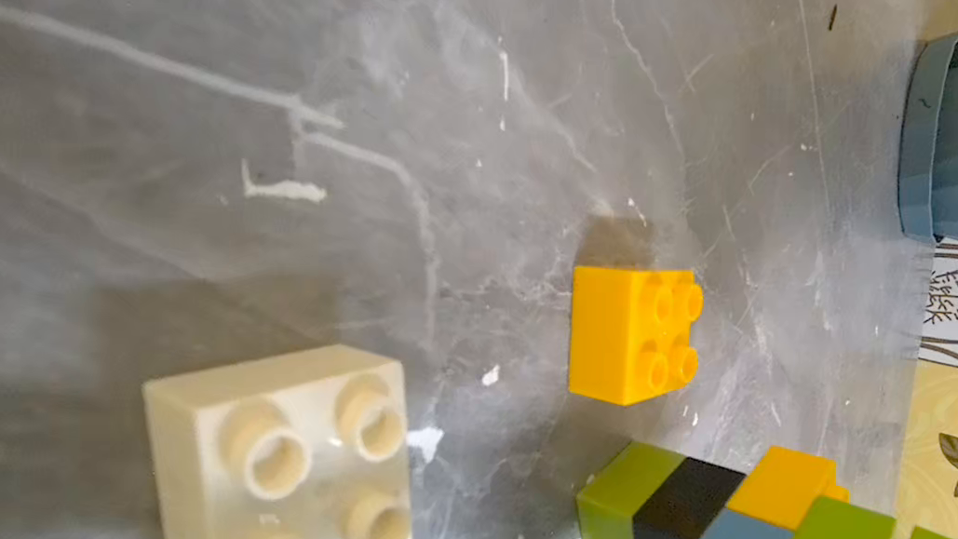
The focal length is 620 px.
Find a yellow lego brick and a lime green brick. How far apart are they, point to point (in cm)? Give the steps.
Yellow lego brick: at (634, 310), depth ≈ 15.2 cm
Lime green brick: at (627, 480), depth ≈ 18.3 cm
Gap in the image plane ≈ 4.4 cm
Depth gap = 18.3 - 15.2 = 3.1 cm
Total distance = √(gap in the image plane² + depth gap²) = √(4.4² + 3.1²) = 5.4 cm
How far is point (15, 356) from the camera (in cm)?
7.7
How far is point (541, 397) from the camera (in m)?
0.16
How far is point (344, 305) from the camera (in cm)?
11.2
